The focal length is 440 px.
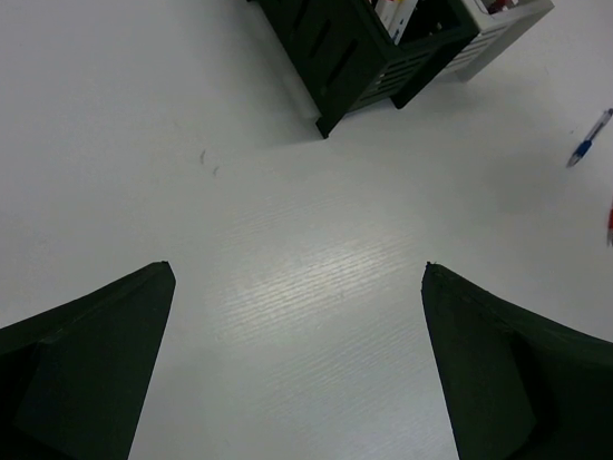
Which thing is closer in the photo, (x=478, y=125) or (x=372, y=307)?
(x=372, y=307)

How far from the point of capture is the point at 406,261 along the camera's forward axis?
430 millimetres

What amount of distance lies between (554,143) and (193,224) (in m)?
0.45

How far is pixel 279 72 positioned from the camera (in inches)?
17.33

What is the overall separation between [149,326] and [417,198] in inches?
14.34

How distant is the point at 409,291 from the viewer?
423 millimetres

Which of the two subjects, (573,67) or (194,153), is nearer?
(194,153)

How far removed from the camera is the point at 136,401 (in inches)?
4.87

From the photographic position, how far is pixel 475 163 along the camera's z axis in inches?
19.30

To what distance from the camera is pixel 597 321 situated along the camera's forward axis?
1.596 feet

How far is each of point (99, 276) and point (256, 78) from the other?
0.770ft

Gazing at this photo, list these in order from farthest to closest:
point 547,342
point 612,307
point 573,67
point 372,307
point 573,67
point 612,307
point 372,307
point 547,342

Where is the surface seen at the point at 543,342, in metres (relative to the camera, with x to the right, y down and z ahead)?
(0.043, 0.020, 0.078)

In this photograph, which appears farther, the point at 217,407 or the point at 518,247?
the point at 518,247

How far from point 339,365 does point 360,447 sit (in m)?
0.07

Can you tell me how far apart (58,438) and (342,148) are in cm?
38.4

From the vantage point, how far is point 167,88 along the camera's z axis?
0.40m

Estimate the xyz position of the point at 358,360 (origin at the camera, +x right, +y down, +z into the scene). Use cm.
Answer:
(4.6, 11.5, 38.9)

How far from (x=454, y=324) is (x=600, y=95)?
639mm

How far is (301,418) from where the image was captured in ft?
1.19

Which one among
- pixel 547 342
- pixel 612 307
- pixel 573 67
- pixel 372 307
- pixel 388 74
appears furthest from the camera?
pixel 573 67

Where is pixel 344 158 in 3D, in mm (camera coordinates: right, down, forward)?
(39, -72, 438)

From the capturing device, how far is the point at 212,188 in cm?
38.7
